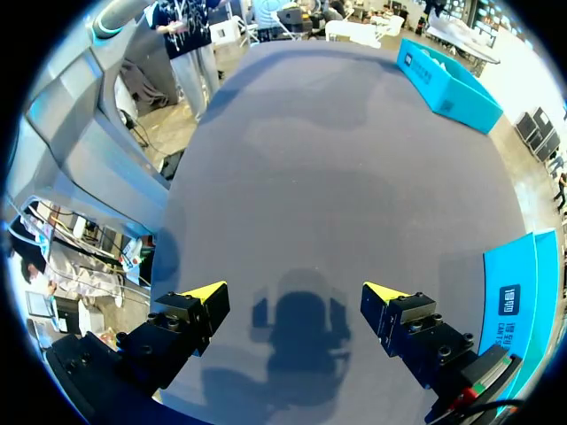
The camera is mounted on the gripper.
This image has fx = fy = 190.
How much larger is the depth of the surface at (300, 170) than that of the surface at (419, 296)?
(a) 23.8 centimeters
(b) 45.5 centimeters
(c) 87.1 centimeters
Answer: a
need distance the surface at (202, 84) to the surface at (419, 296)
(a) 377.6 centimeters
(b) 187.2 centimeters
Answer: b
Measure the surface at (448, 266) to the surface at (319, 365), straight line.
(a) 39.8 centimeters
(b) 26.1 centimeters
(c) 17.1 centimeters
Answer: b
How far from the camera would you say the surface at (319, 365) is?
(a) 19.9 centimeters
(b) 41.2 centimeters
Answer: a
Could you work out the distance between the surface at (300, 170) and the surface at (218, 200)?
(a) 15.0 centimeters
(b) 9.8 centimeters
(c) 34.9 centimeters
(d) 22.8 centimeters
Answer: a
Who's farther from the camera here, the surface at (202, 84) or the surface at (218, 200)?
(a) the surface at (202, 84)
(b) the surface at (218, 200)
Answer: a
Estimate the depth separation of the surface at (448, 266) relative to the surface at (375, 313).
(a) 31.5 centimeters
(b) 14.9 centimeters
(c) 45.8 centimeters
(d) 21.7 centimeters
Answer: b
